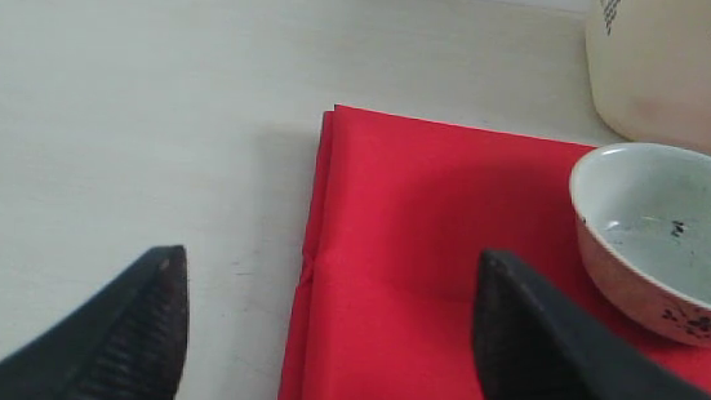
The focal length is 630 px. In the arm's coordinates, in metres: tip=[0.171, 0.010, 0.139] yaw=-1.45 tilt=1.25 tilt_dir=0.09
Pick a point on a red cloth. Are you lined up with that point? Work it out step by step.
Red cloth: pixel (423, 257)
Going straight down, the gripper lands: below the picture
Gap right in the picture ≈ 0.061 m
Gap up in the picture ≈ 0.150 m
Picture right, in the arm's axes = (cos(yaw), sin(yaw)) = (cos(-1.45), sin(-1.45)) = (0.121, -0.993)
Picture up, in the arm's axes = (-sin(yaw), cos(yaw)) = (0.993, 0.121)
Move = gap right · picture right + gap up · picture up = 0.061 · (0.121, -0.993) + 0.150 · (0.993, 0.121) = (0.156, -0.042) m
Target = tip + move = (0.171, 0.010) + (0.156, -0.042) = (0.327, -0.032) m
Distance to move = √(0.156² + (-0.042)²) = 0.162 m
Lined up (within 0.02 m)? 0.162 ≥ 0.02, so no
